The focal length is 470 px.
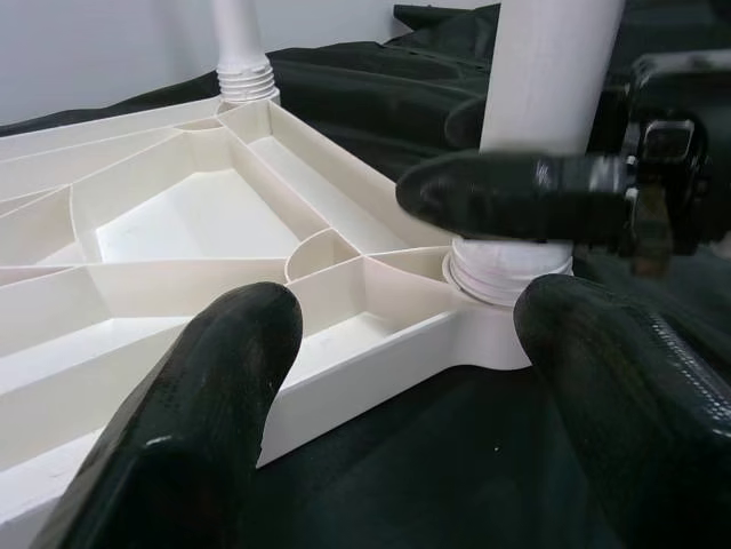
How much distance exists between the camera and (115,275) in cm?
15.7

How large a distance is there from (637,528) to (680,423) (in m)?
0.018

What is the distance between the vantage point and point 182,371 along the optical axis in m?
0.063

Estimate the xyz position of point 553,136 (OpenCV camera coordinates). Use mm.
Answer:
(44, -35, 110)

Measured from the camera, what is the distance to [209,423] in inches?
2.31

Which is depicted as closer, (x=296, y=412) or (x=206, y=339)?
(x=206, y=339)

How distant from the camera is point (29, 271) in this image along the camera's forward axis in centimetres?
16.1

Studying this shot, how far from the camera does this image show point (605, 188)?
3.97 inches

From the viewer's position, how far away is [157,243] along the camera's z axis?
21.7 cm

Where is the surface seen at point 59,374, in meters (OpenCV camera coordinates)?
(-0.078, 0.023, 0.117)

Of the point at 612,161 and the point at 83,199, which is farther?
the point at 83,199

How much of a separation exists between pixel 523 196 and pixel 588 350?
44 mm

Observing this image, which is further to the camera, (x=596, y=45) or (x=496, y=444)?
(x=496, y=444)

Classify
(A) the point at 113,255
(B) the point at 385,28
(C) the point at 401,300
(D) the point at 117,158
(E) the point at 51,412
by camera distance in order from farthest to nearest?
(B) the point at 385,28 > (D) the point at 117,158 > (A) the point at 113,255 > (C) the point at 401,300 > (E) the point at 51,412

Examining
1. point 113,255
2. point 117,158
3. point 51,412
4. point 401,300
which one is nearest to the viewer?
point 51,412

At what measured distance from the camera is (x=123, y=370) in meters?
0.128

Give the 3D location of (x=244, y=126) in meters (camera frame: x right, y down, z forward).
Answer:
(-0.081, -0.102, 0.304)

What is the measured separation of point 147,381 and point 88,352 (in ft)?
0.378

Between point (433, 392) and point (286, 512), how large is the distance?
0.180ft

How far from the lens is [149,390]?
0.061 m

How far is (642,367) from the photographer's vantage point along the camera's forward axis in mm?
62

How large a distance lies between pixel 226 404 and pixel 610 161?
0.093m

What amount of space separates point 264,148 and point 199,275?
168mm
